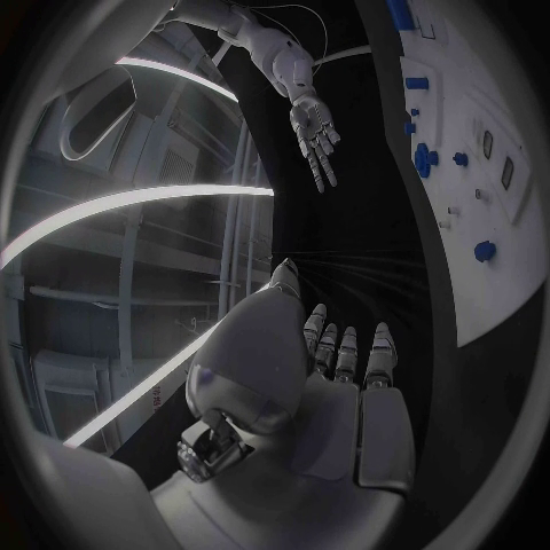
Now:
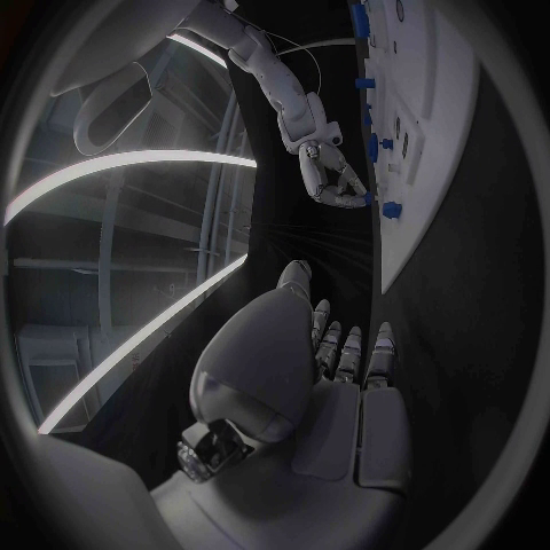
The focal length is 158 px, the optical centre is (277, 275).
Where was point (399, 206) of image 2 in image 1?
[492, 247]
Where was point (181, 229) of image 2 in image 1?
[201, 263]
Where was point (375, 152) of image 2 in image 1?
[427, 167]
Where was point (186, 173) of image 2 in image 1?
[203, 207]
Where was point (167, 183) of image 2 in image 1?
[186, 218]
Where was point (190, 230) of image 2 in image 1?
[210, 263]
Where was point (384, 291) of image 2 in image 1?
[461, 344]
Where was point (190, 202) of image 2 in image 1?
[209, 235]
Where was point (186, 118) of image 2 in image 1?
[200, 153]
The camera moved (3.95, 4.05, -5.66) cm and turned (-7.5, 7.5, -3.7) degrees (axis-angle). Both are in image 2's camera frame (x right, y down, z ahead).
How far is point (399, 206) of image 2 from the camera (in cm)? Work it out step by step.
Match in image 1: (492, 247)
Lens distortion: too large to triangulate
Depth: about 12.2 cm
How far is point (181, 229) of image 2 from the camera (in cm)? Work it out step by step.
Match in image 1: (201, 263)
Lens distortion: too large to triangulate
Depth: about 199.7 cm
